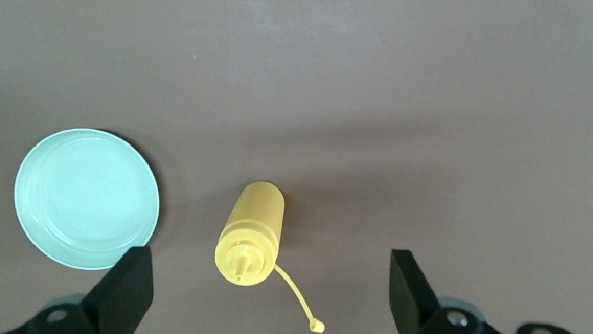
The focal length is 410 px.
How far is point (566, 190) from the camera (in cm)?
55.9
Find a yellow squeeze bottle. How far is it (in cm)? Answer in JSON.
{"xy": [249, 242], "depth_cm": 40.0}
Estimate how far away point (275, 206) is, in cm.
49.5
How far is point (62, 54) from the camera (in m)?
0.549
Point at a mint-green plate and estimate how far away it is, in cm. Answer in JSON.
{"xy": [86, 186], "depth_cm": 56.3}
